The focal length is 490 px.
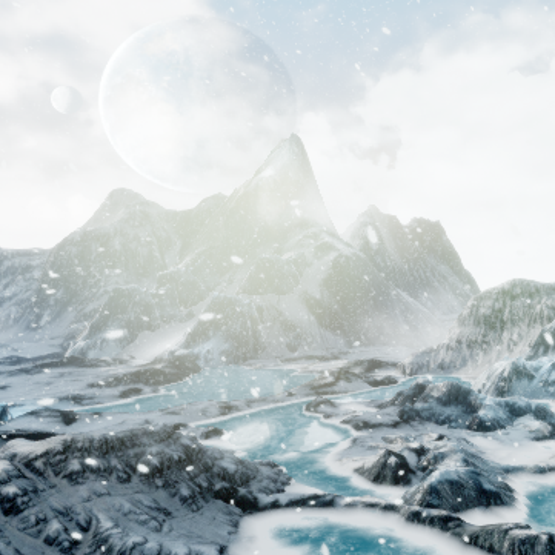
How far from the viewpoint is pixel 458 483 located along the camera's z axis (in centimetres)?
944

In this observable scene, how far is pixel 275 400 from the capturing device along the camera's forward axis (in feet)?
72.8

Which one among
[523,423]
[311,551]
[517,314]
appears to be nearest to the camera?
[311,551]

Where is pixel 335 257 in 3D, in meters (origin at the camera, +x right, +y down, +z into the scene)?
(7.03, -2.48, 56.73)

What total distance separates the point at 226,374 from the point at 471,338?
59.4 ft

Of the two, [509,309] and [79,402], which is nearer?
[79,402]

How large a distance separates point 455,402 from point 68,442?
1100 centimetres

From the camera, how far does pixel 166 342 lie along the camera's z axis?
50455mm

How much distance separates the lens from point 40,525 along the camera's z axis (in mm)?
8597

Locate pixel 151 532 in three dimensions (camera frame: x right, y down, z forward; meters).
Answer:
(-1.80, 3.75, 8.59)

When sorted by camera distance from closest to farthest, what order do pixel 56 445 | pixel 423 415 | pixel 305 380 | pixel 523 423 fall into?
pixel 56 445
pixel 523 423
pixel 423 415
pixel 305 380

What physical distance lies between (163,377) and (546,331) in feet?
72.8

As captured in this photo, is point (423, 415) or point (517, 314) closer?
point (423, 415)

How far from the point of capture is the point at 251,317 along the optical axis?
155 ft

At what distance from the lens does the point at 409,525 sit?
874 centimetres

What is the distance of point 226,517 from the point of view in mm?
9481

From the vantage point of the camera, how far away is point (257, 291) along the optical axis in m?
53.8

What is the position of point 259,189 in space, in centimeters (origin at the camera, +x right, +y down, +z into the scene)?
(-246, -1370, 7551)

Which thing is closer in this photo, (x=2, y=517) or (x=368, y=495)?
(x=2, y=517)

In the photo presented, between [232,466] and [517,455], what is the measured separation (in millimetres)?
6701

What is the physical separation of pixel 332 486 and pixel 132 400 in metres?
16.5

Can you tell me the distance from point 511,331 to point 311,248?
117 feet

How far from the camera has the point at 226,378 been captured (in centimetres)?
3576
